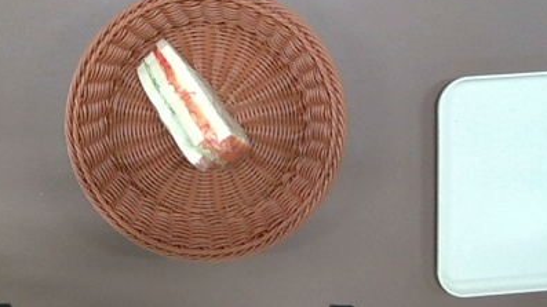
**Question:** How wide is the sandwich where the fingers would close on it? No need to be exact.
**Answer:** 56 millimetres

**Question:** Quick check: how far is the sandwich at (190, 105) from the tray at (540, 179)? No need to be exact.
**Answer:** 432 millimetres

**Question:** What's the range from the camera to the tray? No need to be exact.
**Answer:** 630 millimetres

